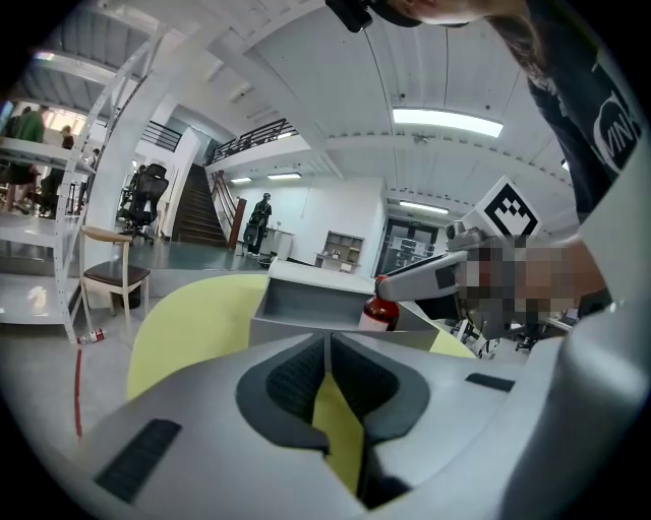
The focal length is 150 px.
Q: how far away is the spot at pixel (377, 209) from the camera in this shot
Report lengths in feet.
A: approximately 11.4 ft
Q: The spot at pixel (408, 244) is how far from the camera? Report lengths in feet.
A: approximately 17.4 ft
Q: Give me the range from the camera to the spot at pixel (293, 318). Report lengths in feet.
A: approximately 0.8 ft
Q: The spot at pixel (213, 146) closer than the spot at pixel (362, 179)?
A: no
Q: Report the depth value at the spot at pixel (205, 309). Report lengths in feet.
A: approximately 0.7 ft
